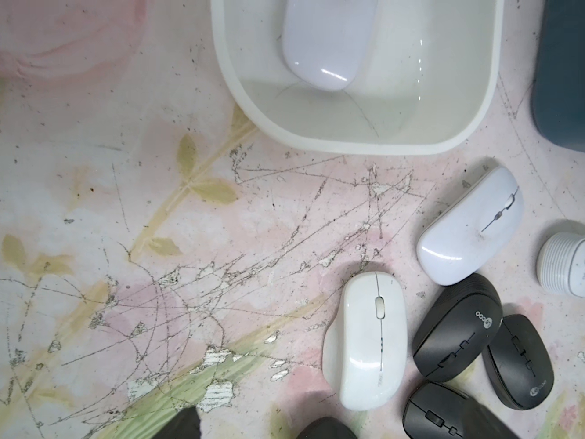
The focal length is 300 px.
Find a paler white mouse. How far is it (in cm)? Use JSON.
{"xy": [326, 37], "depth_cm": 18.9}
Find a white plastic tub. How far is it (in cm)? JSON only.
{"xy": [416, 99], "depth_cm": 23.3}
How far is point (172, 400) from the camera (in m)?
0.218
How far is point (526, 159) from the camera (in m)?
0.278
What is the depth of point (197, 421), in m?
0.093
